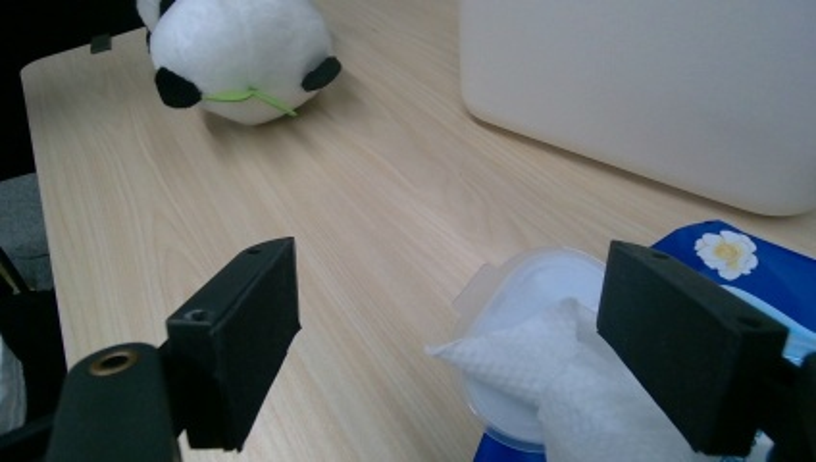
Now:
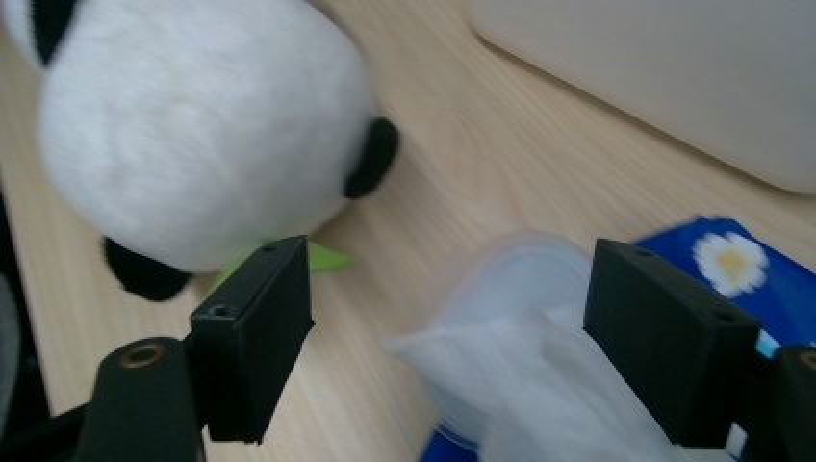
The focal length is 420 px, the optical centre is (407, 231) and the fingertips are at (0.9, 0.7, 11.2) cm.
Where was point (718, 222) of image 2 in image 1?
[710, 223]
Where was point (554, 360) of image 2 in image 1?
[590, 343]
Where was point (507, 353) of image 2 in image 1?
[544, 345]
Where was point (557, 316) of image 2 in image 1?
[582, 311]
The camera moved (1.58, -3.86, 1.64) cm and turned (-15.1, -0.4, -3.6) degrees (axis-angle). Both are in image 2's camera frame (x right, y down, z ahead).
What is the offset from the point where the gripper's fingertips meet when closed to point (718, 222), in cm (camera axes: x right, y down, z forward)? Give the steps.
In image 1: (710, 223)
Lens distortion: small
With the camera's turn undone = (710, 223) rotated by (15.1, 0.4, 3.6) degrees = (729, 129)
Shift in y = 129 - 222 = -93 px
Pixels from centre = 129 - 231 = -102 px
Depth = (focal length * move down - pixels from centre * move ahead) / shift = (420 * (-3.86) - (-102) * 1.64) / (-93) = (-1621.2 - (-167.28)) / (-93) = -1453.92 / (-93) = 15.6 cm
Right of the camera ~ 11.7 cm
Down from the camera ~ -0.3 cm
From the fingertips = (right, down, depth) - fingertips = (11.7, -0.3, 15.6) - (0.9, 0.7, 11.2) = (10.8, -1.0, 4.4) cm
Would the fingertips close on that exact spot? no
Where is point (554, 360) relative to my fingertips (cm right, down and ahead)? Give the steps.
In image 1: (590, 343)
Lens distortion: small
With the camera's turn undone = (590, 343) rotated by (15.1, 0.4, 3.6) degrees = (583, 241)
Shift in y = 241 - 360 = -119 px
Pixels from centre = 241 - 231 = 10 px
Depth = (focal length * move down - pixels from centre * move ahead) / shift = (420 * (-3.86) - 10 * 1.64) / (-119) = (-1621.2 - 16.4) / (-119) = -1637.6 / (-119) = 13.8 cm
Right of the camera = (x - centre x) * depth / focal length = (554 - 407) * 13.8 / 420 = 4.8 cm
Down from the camera = (y - centre y) * depth / focal length = (360 - 231) * 13.8 / 420 = 4.2 cm
From the fingertips = (right, down, depth) - fingertips = (4.8, 4.2, 13.8) - (0.9, 0.7, 11.2) = (3.9, 3.5, 2.6) cm
Would the fingertips close on that exact spot? no
